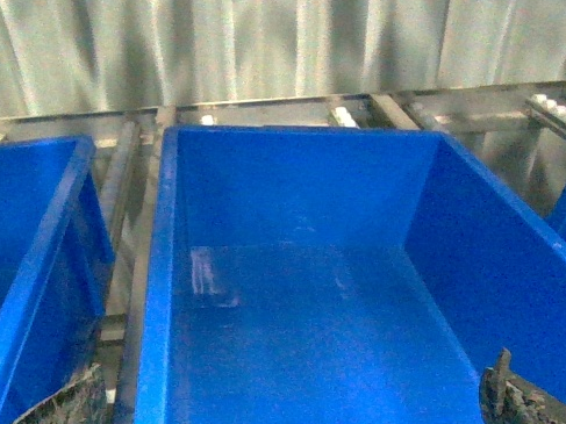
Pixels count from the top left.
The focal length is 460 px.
How much farther forward along the gripper's pointing direction is the box seen at 321,381 than the fingertips in cm? Answer in JSON.
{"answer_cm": 29.4}

Tell me if the box seen at 321,381 is further right than the fingers. Answer in JSON.
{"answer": true}

